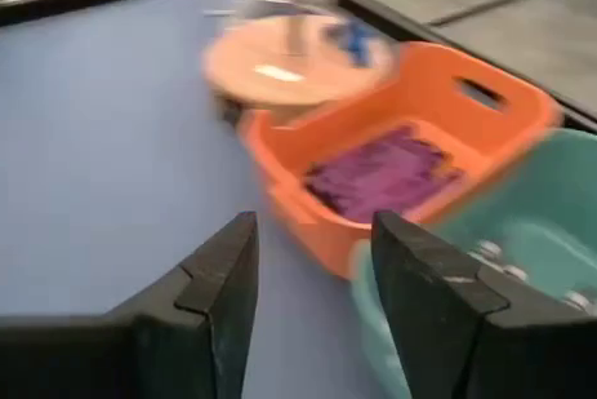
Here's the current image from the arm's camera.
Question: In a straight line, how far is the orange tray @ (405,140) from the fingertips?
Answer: About 19.2 cm.

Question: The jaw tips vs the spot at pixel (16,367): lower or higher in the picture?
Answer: In the picture, the jaw tips appear higher than the spot at pixel (16,367).

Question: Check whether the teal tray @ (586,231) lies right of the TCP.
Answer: yes

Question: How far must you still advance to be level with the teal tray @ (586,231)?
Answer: The teal tray @ (586,231) is 9.4 cm ahead.

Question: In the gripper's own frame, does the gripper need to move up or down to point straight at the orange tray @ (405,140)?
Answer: Move down.

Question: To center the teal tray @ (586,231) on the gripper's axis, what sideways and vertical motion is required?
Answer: Move 15.1 cm right and 5.2 cm down.

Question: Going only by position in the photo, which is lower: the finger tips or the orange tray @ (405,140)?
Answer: In the photo, the finger tips appear lower than the orange tray @ (405,140).

